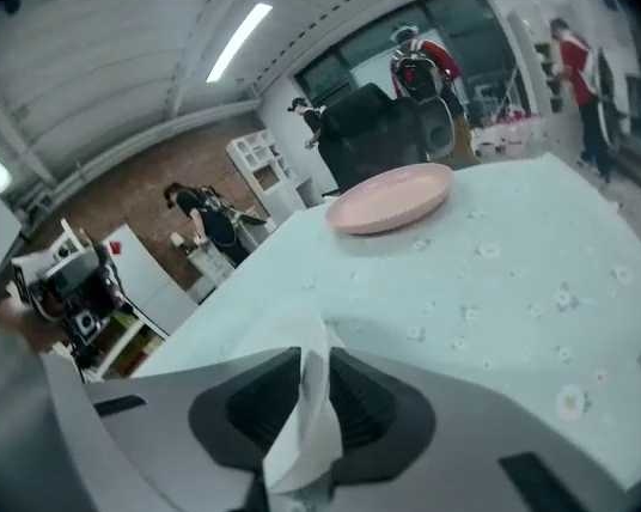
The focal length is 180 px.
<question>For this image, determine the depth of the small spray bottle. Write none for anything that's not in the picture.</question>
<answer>none</answer>
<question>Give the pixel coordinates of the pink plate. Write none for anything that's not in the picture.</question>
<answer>[389, 200]</answer>
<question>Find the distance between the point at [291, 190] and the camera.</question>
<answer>The camera is 3049 mm from the point at [291, 190].</answer>
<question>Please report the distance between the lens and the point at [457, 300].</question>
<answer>135 mm or so.</answer>
